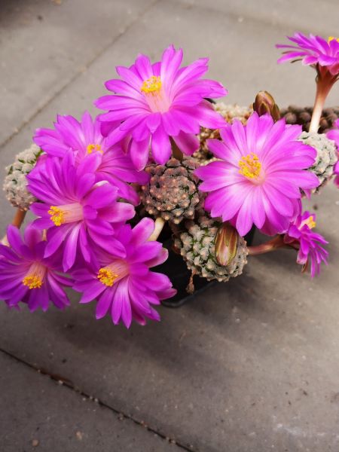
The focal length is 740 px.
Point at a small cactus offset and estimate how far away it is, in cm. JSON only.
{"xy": [206, 250], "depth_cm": 26.8}
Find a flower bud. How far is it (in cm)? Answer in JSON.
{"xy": [226, 244], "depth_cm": 26.2}
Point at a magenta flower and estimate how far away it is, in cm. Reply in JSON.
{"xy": [160, 105], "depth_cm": 25.1}
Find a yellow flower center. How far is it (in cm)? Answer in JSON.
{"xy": [65, 213], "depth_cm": 24.8}
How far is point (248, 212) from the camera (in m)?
0.250
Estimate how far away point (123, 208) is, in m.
0.248
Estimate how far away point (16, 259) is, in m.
0.270
